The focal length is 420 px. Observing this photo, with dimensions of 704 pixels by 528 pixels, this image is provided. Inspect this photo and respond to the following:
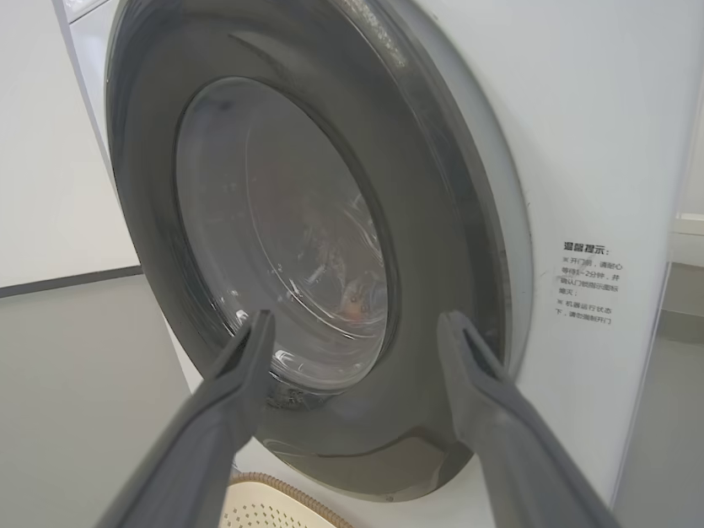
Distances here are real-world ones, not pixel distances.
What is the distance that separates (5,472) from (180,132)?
32.04 inches

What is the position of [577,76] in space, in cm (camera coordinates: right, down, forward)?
(10.0, -8.3, 18.2)

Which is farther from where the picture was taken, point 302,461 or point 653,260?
point 302,461

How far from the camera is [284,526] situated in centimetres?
52.0

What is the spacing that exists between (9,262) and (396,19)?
169.3cm

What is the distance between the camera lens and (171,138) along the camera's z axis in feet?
1.169

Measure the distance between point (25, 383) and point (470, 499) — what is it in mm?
1126

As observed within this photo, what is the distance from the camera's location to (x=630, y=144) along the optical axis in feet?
0.599

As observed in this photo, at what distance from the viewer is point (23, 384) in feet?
3.278

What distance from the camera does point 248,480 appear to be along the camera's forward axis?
20.23 inches

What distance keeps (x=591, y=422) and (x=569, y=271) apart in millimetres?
100

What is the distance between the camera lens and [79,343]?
1150 mm

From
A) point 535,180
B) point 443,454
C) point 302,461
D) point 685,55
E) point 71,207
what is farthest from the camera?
point 71,207

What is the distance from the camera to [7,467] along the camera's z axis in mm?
762

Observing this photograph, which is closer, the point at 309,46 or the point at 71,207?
the point at 309,46

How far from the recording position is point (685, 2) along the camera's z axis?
0.151 meters

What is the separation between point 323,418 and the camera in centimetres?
37.0

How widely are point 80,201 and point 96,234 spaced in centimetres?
12.0

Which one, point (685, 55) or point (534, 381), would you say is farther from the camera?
point (534, 381)

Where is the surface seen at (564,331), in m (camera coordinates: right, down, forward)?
(0.120, 0.038, 0.238)

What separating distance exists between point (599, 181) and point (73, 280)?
166.8 cm

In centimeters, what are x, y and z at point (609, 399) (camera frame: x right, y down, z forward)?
(14.6, 7.7, 23.9)

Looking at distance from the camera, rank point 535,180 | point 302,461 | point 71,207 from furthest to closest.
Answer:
point 71,207, point 302,461, point 535,180
